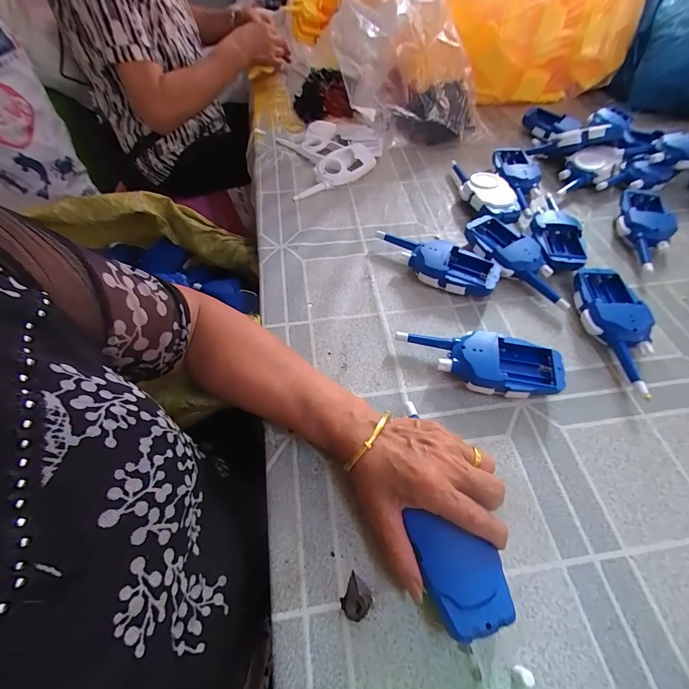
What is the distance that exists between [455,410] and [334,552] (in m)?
0.171

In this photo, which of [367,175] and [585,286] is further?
[367,175]

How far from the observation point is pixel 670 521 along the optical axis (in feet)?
0.909

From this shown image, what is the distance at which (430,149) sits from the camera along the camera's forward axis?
0.564 meters

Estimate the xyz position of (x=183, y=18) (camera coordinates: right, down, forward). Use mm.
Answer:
(-283, -576, 587)

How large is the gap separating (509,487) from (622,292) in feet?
0.890

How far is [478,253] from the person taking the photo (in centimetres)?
43.1

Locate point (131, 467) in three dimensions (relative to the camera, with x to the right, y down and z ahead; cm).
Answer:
(-12.7, 7.4, 19.9)

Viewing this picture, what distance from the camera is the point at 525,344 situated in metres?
0.343

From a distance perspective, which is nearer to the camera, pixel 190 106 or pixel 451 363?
pixel 451 363

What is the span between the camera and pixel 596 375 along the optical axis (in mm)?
351

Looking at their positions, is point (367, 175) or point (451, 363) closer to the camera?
point (451, 363)

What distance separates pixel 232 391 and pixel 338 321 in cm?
14.5

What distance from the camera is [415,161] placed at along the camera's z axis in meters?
0.560

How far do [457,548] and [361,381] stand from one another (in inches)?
6.59

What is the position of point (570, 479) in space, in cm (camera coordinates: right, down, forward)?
(20.3, 12.1, 29.8)

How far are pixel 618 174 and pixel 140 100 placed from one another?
0.769 metres

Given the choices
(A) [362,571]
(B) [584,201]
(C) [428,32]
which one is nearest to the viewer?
(A) [362,571]

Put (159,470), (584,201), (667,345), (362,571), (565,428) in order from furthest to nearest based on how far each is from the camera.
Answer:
(584,201), (667,345), (565,428), (362,571), (159,470)

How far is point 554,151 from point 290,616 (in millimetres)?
675

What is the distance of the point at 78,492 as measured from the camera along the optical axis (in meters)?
0.174

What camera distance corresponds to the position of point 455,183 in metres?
0.529

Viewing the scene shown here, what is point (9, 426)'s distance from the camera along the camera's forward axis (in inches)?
6.07
